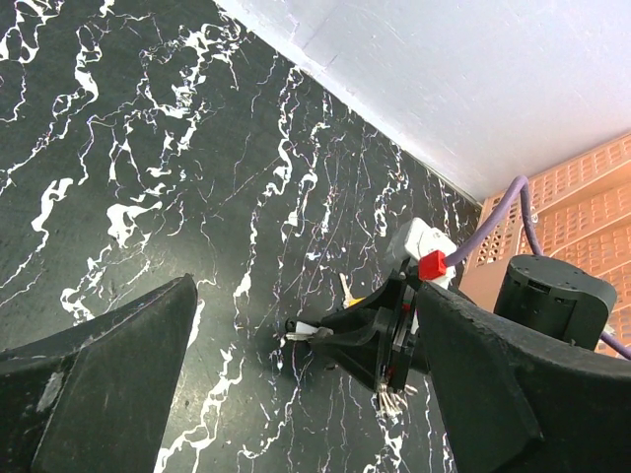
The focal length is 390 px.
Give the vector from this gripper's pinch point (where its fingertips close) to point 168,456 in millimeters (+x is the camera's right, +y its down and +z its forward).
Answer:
(-104, 145, 139)

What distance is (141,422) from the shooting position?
10.2 centimetres

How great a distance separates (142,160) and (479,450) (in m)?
0.357

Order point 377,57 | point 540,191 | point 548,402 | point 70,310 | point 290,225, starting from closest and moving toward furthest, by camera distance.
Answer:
1. point 548,402
2. point 70,310
3. point 290,225
4. point 377,57
5. point 540,191

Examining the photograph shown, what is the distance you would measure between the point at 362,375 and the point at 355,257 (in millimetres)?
170

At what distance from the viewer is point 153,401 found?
0.359 ft

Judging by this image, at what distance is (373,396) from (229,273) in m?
0.213

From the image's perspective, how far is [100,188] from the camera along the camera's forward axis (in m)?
0.327

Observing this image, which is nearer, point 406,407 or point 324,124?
point 406,407

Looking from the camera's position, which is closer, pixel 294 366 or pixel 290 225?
pixel 294 366

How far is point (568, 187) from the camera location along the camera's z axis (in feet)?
2.085

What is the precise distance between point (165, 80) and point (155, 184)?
129mm

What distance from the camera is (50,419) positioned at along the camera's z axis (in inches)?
2.62

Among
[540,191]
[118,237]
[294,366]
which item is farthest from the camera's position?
[540,191]

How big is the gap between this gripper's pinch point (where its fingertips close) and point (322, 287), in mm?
296

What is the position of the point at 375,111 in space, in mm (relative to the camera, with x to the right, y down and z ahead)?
(111, -212, 641)

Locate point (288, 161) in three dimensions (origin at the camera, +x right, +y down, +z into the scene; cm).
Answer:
(-2.5, -9.7, 48.1)

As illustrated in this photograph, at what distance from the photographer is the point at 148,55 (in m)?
0.407

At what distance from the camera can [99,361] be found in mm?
81

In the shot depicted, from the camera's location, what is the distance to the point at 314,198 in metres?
0.486

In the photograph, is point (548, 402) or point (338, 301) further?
point (338, 301)

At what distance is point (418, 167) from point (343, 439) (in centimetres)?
46.8

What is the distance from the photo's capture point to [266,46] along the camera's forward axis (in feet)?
1.769

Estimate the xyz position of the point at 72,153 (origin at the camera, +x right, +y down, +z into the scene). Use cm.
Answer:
(-19.9, -7.3, 32.3)

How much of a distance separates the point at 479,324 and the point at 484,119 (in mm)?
640

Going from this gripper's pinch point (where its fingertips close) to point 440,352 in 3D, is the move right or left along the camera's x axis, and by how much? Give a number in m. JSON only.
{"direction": "right", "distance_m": 0.042}

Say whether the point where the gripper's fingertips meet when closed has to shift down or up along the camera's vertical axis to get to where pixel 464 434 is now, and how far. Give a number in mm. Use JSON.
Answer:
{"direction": "down", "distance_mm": 32}
